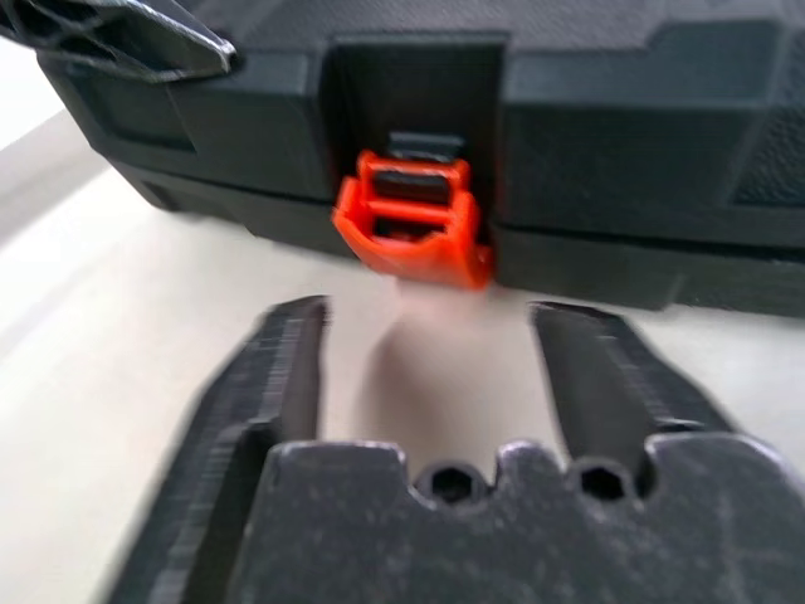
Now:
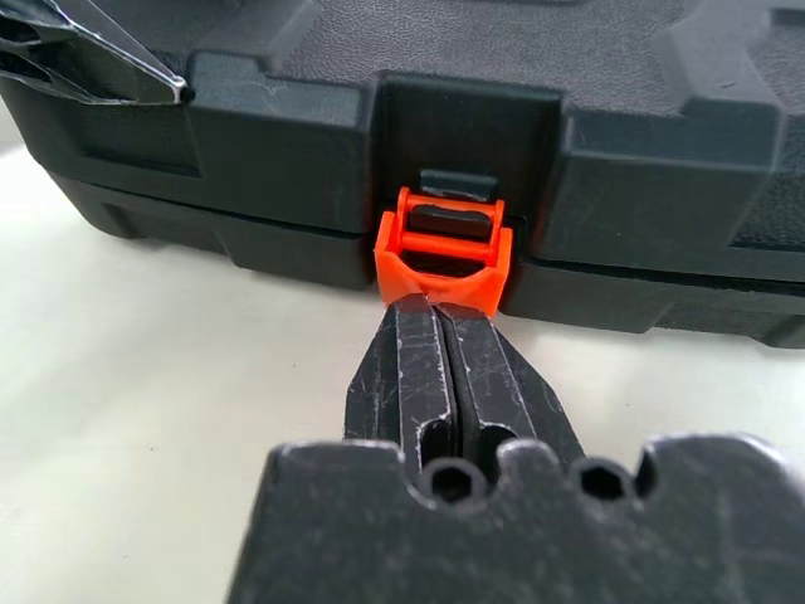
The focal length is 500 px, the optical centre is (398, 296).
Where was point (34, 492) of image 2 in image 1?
[76, 423]
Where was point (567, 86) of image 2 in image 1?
[521, 26]
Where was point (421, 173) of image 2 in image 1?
[391, 136]
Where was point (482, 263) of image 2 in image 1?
[443, 228]
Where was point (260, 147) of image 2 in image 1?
[232, 120]
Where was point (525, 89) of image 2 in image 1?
[471, 36]
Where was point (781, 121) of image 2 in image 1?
[783, 40]
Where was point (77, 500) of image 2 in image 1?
[104, 433]
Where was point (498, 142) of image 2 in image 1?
[455, 97]
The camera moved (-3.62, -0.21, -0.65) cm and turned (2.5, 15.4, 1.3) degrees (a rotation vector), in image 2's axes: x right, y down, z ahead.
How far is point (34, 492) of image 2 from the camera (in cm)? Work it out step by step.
In image 1: (76, 423)
Lens distortion: too large to triangulate
Depth by eye ≈ 10.9 cm
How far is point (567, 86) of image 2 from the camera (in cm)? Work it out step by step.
In image 1: (521, 26)
Lens distortion: small
Without the rotation = (521, 26) rotated by (-2.5, -15.4, -1.3) degrees = (377, 59)
Disparity in x = 377 - 567 = -190 px
Pixels from centre = 377 - 398 = -21 px
Depth = (focal length · move right - pixels from centre · move ahead) / disparity = (500 · (-3.62) - (-21) · (-0.65)) / (-190) = (-1810 - 13.65) / (-190) = -1823.65 / (-190) = 9.6 cm
